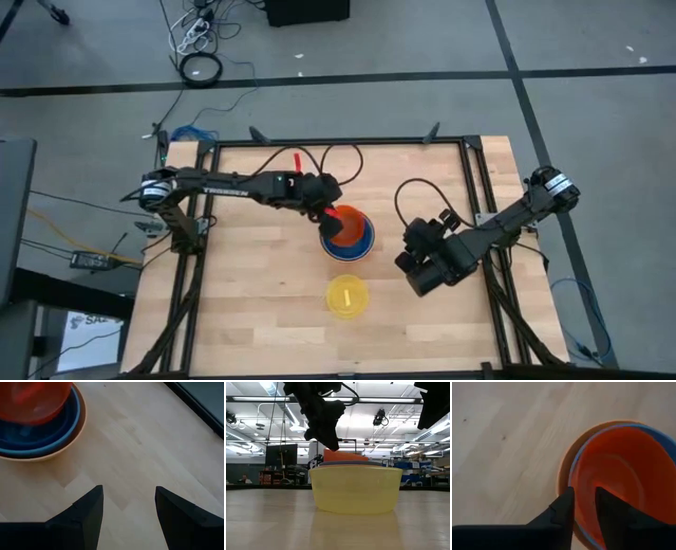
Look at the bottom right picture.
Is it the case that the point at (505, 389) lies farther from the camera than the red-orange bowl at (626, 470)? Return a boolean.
true
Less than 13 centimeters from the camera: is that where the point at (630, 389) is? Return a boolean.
false
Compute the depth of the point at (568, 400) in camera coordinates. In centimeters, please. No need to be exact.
~27 centimeters
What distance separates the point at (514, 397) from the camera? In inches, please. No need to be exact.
~10 inches
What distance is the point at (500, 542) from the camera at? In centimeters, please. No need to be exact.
~4 centimeters
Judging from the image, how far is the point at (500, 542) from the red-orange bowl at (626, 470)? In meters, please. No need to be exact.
~0.21 meters
